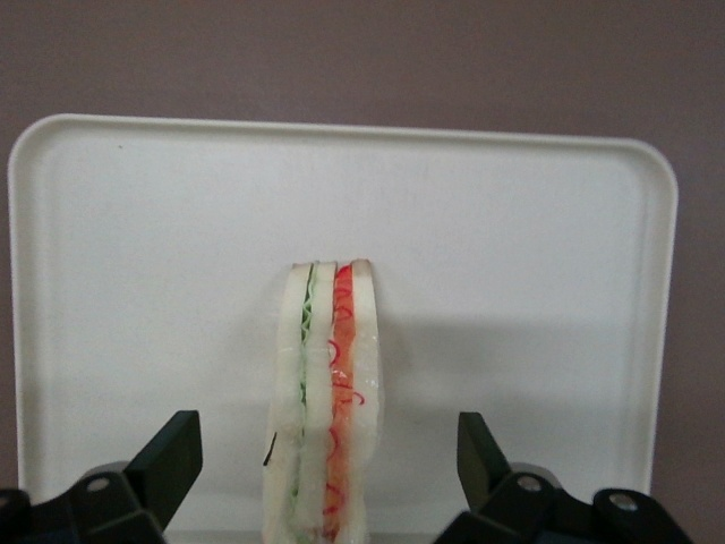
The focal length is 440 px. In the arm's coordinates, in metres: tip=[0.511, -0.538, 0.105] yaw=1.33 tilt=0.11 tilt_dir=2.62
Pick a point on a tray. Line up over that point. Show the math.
Tray: at (148, 227)
Where the gripper would land: (335, 391)
Gap right in the picture ≈ -0.109 m
Gap up in the picture ≈ 0.077 m
Picture right, in the arm's axes = (cos(yaw), sin(yaw)) = (cos(1.33), sin(1.33)) = (0.238, 0.971)
Picture up, in the arm's axes = (-sin(yaw), cos(yaw)) = (-0.971, 0.238)
Move = gap right × picture right + gap up × picture up = -0.109 × (0.238, 0.971) + 0.077 × (-0.971, 0.238) = (-0.101, -0.088) m
New position = tip + move = (0.511, -0.538) + (-0.101, -0.088) = (0.410, -0.626) m
Distance to move = √((-0.101)² + (-0.088)²) = 0.134 m
Already lined up (within 0.02 m)? 0.134 ≥ 0.02, so no
